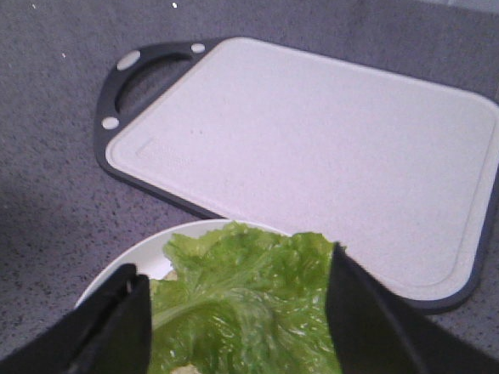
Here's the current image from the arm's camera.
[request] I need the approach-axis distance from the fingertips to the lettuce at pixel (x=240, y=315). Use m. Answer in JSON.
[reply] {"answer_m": 0.076}
